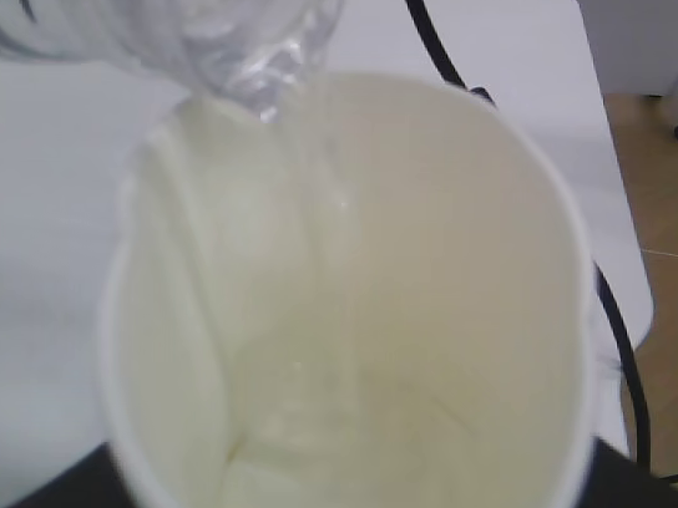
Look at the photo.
Distance, the spot at pixel (59, 305) to the spot at pixel (104, 126)?
A. 12.9 cm
B. 21.9 cm
A

Which is the more distant of the spot at pixel (104, 126) and the spot at pixel (661, 18)?
A. the spot at pixel (661, 18)
B. the spot at pixel (104, 126)
A

Judging from the image, how far is the spot at pixel (671, 273) from the spot at pixel (87, 367)?
A. 60.0 cm
B. 108.3 cm
B

How far does the camera sit from the spot at pixel (516, 69)?
A. 21.5 cm
B. 43.2 cm
B

Range to the spot at pixel (54, 106)?
A. 22.6 cm
B. 35.4 cm
B

which one closer to camera, the spot at pixel (59, 305) or the spot at pixel (671, 273)?
A. the spot at pixel (671, 273)
B. the spot at pixel (59, 305)
B

In this picture, how far from the camera is the spot at pixel (87, 367)?
A. 5.4 cm
B. 23.8 cm
C. 11.4 cm
D. 50.0 cm
B

